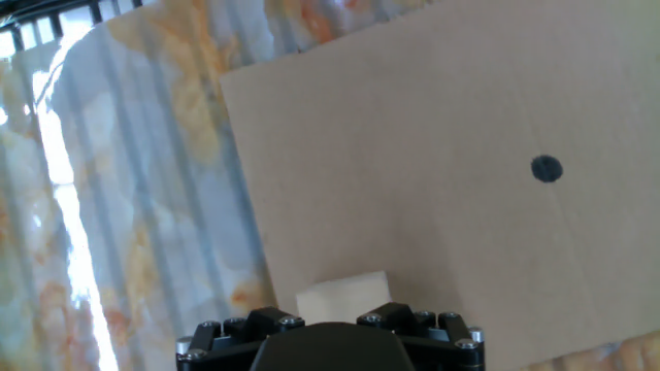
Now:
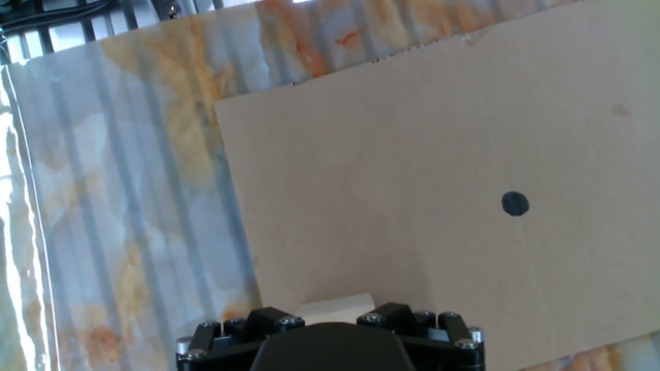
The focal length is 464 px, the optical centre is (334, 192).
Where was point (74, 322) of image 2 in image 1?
[85, 303]
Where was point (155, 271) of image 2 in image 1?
[163, 251]
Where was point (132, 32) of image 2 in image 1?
[137, 10]
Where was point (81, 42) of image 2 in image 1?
[89, 25]
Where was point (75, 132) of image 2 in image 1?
[85, 113]
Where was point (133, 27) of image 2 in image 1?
[138, 5]
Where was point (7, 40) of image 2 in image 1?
[20, 27]
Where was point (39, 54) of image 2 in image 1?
[50, 38]
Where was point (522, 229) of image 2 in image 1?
[555, 197]
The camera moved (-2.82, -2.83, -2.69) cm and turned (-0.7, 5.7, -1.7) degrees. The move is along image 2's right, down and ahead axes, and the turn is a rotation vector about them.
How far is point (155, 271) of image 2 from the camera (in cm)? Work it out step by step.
Same point in image 1: (163, 251)
Lens distortion: small
Corrected for the turn = (163, 251) rotated by (0.7, -5.7, 1.7) degrees = (107, 242)
Parallax in x = 107 - 155 = -48 px
Pixels from centre = 107 - 334 = -227 px
Depth = (focal length × move right - pixels from centre × move ahead) / parallax = (464 × (-2.82) - (-227) × (-2.69)) / (-48) = (-1308.48 - 610.63) / (-48) = -1919.11 / (-48) = 40.0 cm
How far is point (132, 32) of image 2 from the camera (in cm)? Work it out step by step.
Same point in image 1: (137, 10)
Lens distortion: small
Corrected for the turn = (137, 10) rotated by (0.7, -5.7, 1.7) degrees = (85, -12)
Parallax in x = 85 - 132 = -47 px
Pixels from centre = 85 - 334 = -249 px
Depth = (focal length × move right - pixels from centre × move ahead) / parallax = (464 × (-2.82) - (-249) × (-2.69)) / (-47) = (-1308.48 - 669.81) / (-47) = -1978.29 / (-47) = 42.1 cm
